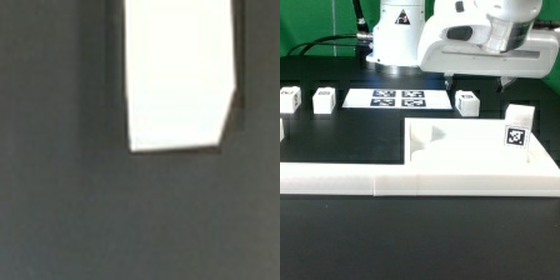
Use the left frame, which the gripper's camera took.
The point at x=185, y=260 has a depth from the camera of 154mm.
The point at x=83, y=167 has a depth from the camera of 159mm.
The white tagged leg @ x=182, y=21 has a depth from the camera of 135mm.
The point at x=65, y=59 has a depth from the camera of 167mm.
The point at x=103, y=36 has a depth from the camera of 168mm.
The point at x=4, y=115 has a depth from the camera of 163mm.
